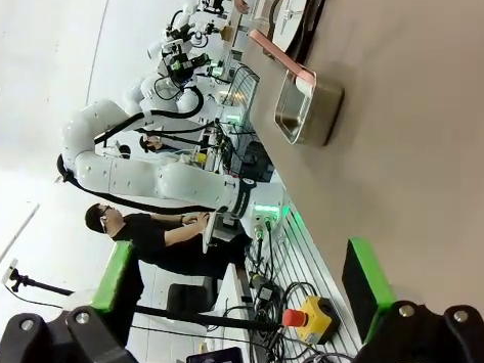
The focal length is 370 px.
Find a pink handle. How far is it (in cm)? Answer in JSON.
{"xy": [301, 73], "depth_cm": 62.4}
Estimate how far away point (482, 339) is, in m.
0.07
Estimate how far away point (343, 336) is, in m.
0.66
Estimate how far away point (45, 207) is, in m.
3.77
